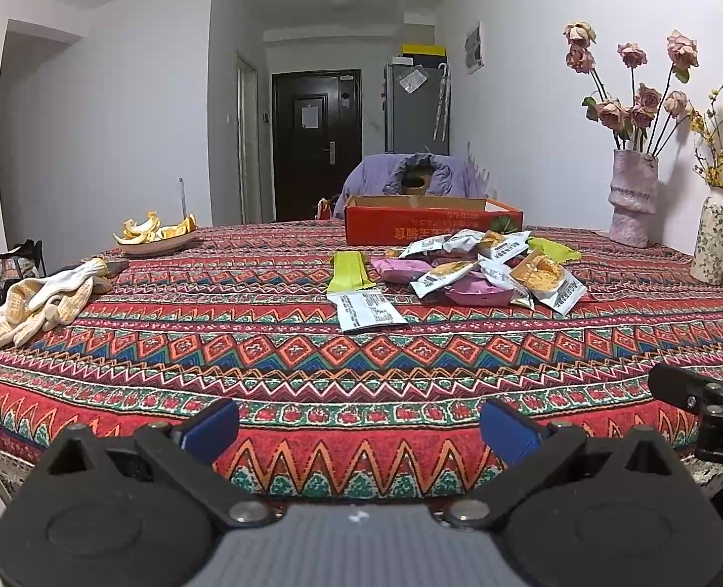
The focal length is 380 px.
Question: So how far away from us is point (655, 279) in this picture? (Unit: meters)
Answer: 0.502 m

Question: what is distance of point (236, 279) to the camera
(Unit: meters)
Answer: 0.499 m

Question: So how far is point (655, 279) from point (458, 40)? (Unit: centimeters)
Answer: 280.7 cm

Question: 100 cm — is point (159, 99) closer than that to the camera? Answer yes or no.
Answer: No

